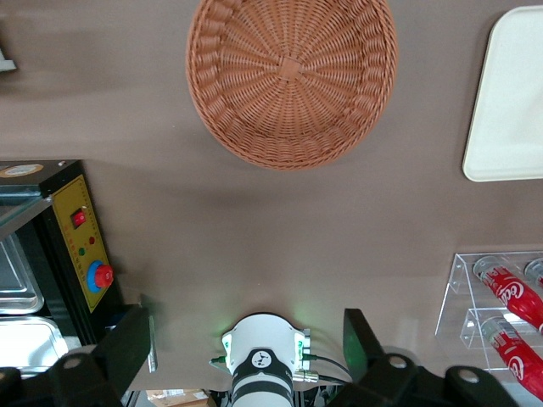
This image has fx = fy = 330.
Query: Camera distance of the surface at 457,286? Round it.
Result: 69 cm.
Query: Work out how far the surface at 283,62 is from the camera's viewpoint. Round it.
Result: 49 cm.
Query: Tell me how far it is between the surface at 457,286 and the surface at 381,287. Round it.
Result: 16 cm.
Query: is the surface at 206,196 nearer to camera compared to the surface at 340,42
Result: Nope.
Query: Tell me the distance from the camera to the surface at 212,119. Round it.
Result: 49 cm.
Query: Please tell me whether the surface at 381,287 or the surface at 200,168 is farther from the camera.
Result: The surface at 381,287.
